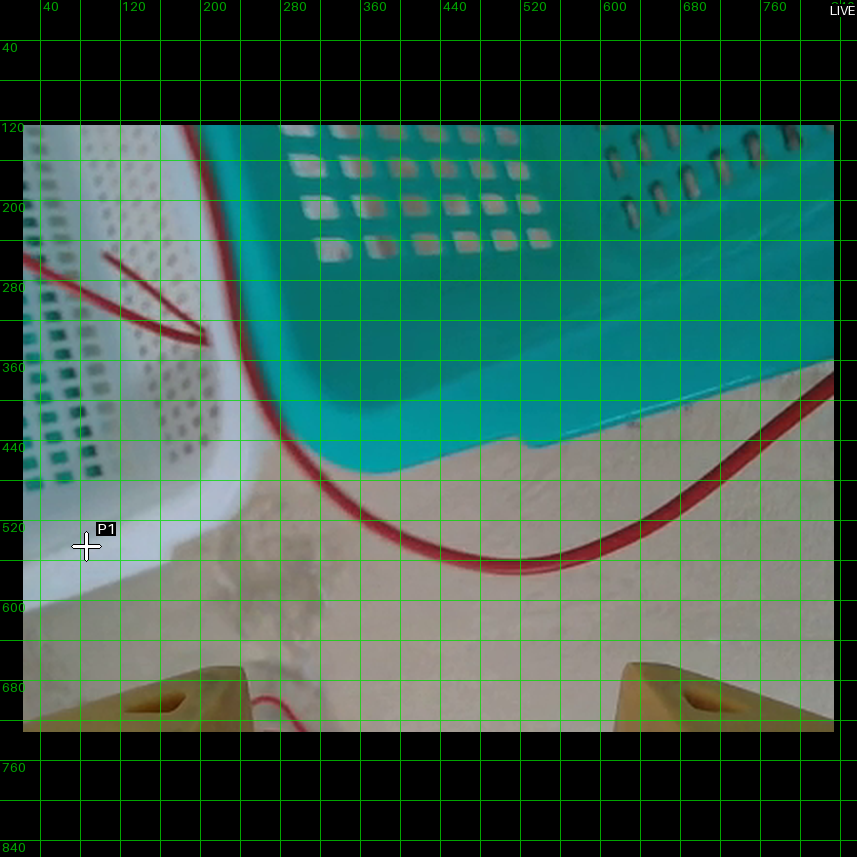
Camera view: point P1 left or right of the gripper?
Point P1? left.
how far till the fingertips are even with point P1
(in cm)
12.7 centimeters more.
